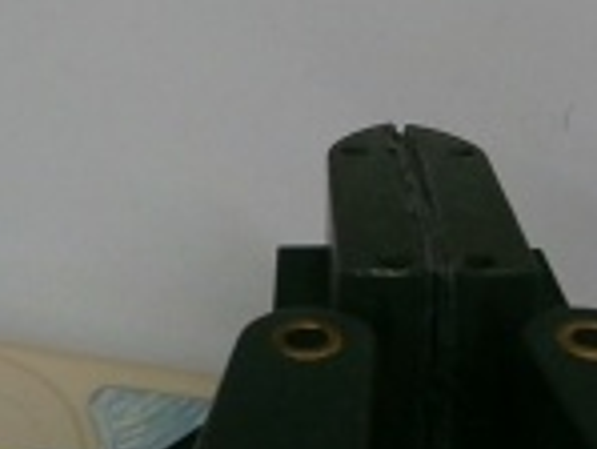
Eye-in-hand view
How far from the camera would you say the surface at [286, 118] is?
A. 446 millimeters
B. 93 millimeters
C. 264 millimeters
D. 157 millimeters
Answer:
D.
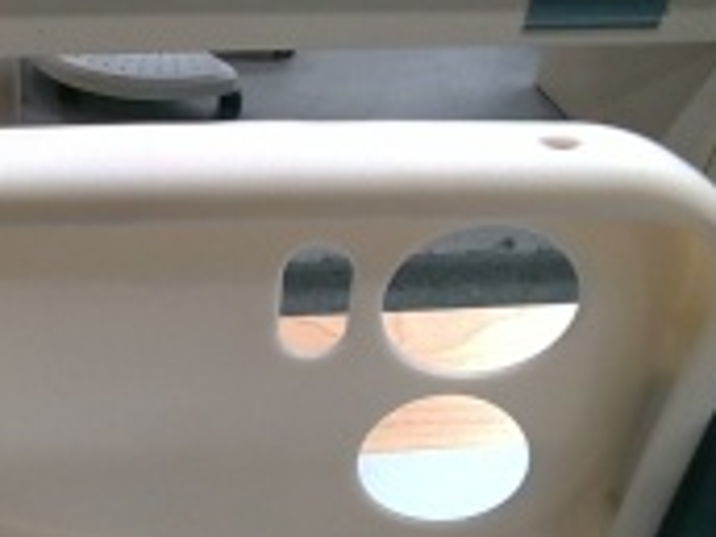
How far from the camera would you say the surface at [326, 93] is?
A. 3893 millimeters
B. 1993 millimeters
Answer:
B.
